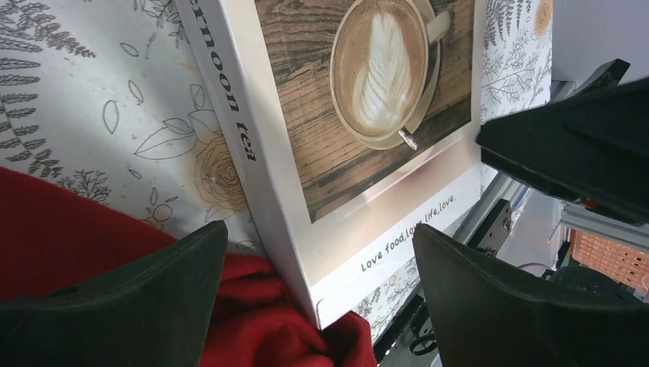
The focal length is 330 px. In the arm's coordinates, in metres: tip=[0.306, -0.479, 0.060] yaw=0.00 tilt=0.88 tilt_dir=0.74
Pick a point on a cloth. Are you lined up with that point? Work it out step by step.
Cloth: pixel (70, 238)
Spot straight below the gripper: (316, 225)
Gap right in the image ≈ -0.087 m
Gap up in the image ≈ 0.014 m, after correcting for the viewing angle (in raw pixels, the point is below the landing spot)
Image right, in the arm's axes = (cos(yaw), sin(yaw)) = (cos(0.00), sin(0.00)) = (1.000, 0.000)
Image up, in the arm's axes = (-sin(yaw), cos(yaw)) = (0.000, 1.000)
Move = gap right · image right + gap up · image up = -0.087 · (1.000, 0.000) + 0.014 · (0.000, 1.000) = (-0.087, 0.014) m
New position = tip + move = (0.306, -0.479) + (-0.087, 0.014) = (0.219, -0.465) m
Length of the move = √((-0.087)² + 0.014²) = 0.088 m
Lined up (within 0.02 m)? 0.088 ≥ 0.02, so no
